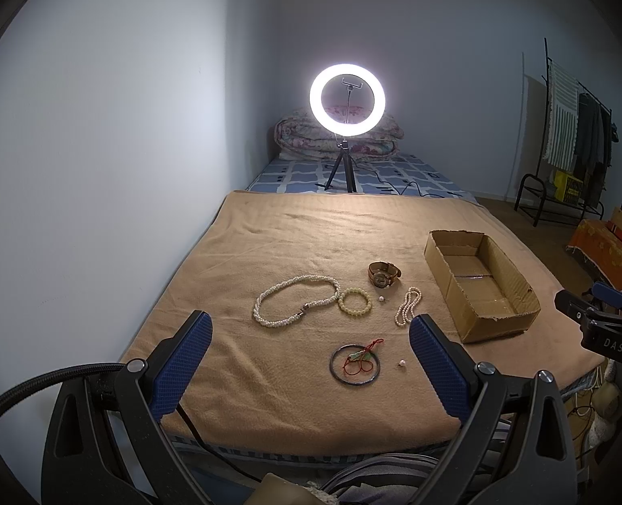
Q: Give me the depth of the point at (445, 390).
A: 0.071 meters
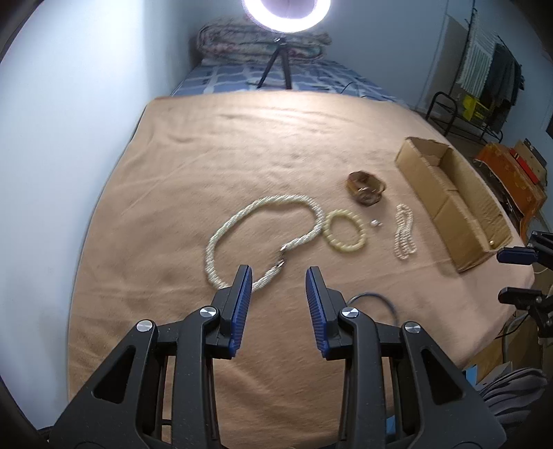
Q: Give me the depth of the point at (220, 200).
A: 0.275 meters
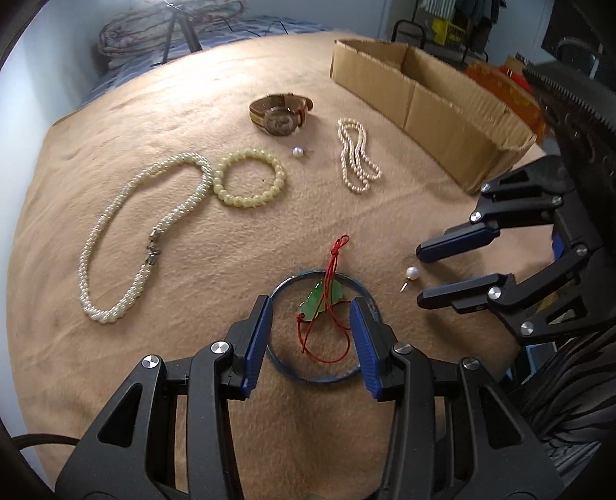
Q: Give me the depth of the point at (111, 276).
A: 0.129 meters
